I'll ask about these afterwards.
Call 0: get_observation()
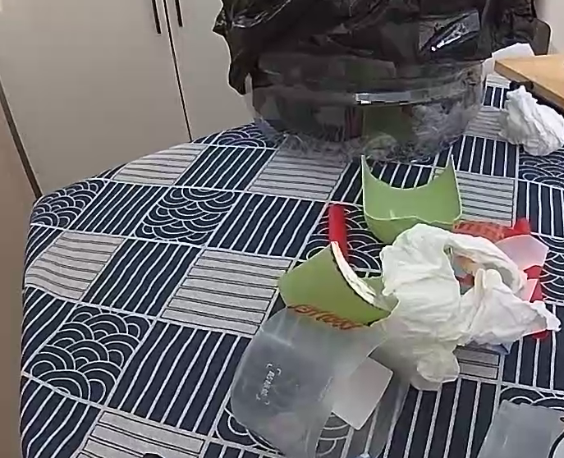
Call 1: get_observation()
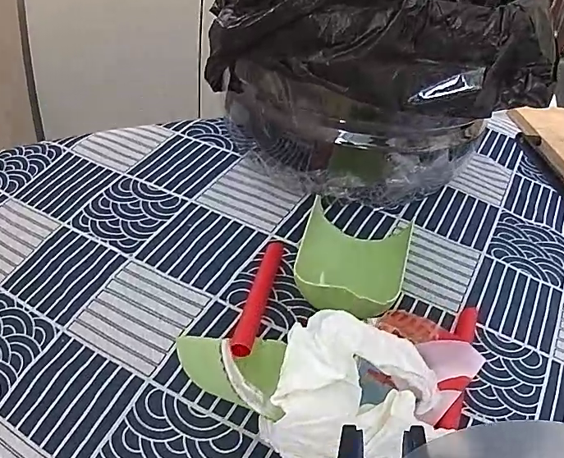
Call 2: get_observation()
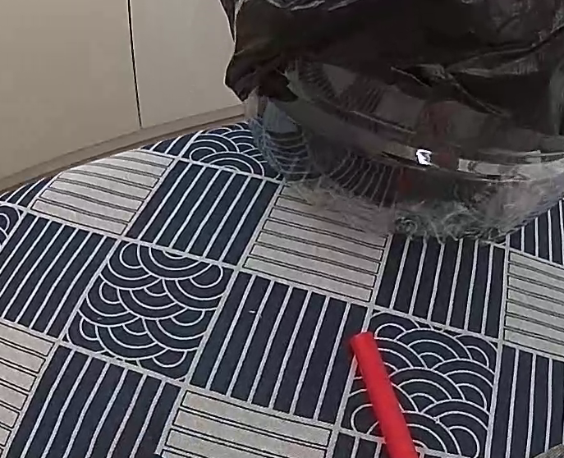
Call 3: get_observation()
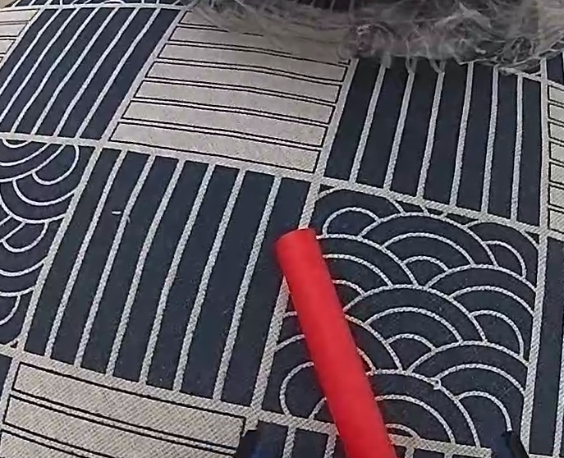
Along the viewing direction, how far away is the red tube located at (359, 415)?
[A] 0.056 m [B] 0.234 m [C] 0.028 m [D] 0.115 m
D
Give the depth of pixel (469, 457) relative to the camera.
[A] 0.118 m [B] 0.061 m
A
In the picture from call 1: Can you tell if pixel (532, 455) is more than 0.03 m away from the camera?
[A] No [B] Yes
B
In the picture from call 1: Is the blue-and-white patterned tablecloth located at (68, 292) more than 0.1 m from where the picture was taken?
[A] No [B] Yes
B
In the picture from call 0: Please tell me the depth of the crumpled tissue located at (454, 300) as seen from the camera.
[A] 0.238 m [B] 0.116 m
A
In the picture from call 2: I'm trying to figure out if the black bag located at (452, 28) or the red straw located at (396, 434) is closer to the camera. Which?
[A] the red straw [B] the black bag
B
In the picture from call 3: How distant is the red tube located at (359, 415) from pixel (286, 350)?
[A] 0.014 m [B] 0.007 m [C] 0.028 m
C
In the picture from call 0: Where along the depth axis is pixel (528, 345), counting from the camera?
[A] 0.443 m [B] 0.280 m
B
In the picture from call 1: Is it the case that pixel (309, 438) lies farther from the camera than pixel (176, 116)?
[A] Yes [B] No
B
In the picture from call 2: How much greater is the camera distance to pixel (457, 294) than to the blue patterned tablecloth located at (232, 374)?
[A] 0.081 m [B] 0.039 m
B
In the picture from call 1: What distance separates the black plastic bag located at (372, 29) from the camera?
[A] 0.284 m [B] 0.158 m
A
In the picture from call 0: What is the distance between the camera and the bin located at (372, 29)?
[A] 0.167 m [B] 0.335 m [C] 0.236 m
B
